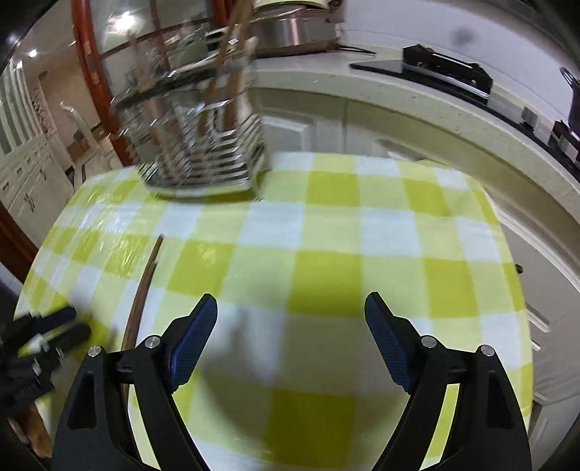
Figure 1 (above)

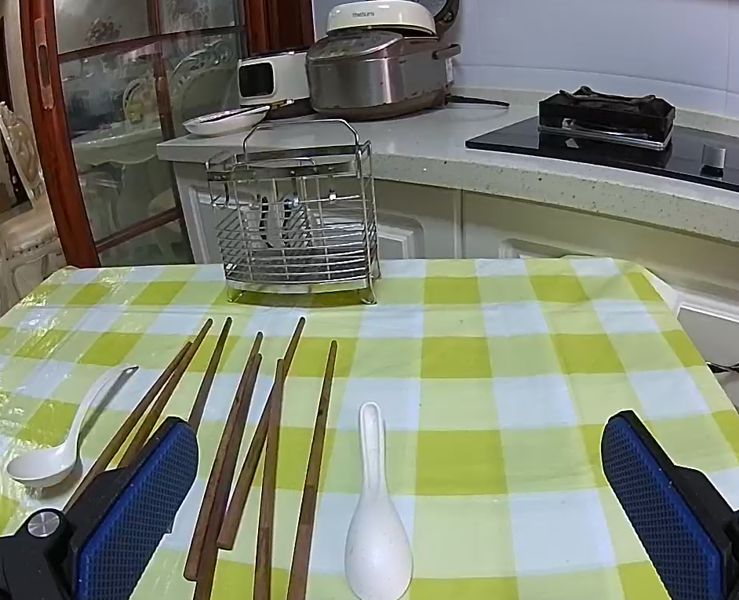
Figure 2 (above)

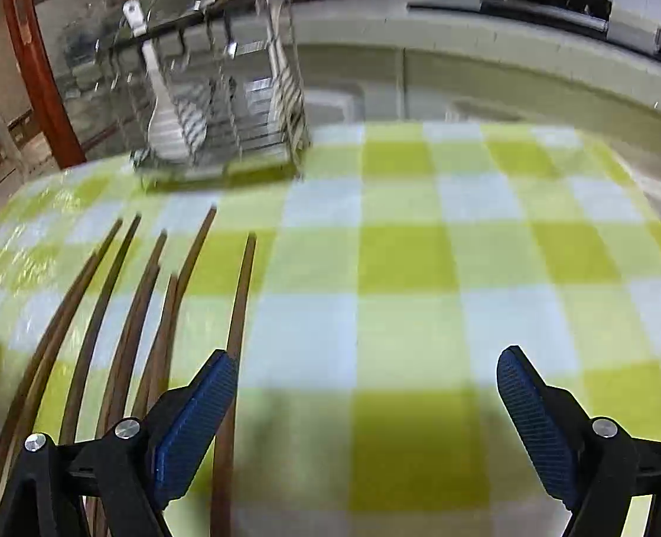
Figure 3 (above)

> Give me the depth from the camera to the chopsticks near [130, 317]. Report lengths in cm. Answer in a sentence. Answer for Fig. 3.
The depth is 20.6 centimeters.
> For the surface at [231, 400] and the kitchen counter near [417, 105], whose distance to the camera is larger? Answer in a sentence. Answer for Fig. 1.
That would be the kitchen counter near [417, 105].
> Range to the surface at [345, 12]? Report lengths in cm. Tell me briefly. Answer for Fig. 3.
40.3 centimeters from the camera.
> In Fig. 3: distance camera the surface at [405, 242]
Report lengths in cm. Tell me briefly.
Maybe 22.1 centimeters.
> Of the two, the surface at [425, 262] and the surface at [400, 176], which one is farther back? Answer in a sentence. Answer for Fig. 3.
The surface at [400, 176] is deeper.
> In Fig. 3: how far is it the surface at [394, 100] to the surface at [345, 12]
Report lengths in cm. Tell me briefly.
Just about 14.5 centimeters.
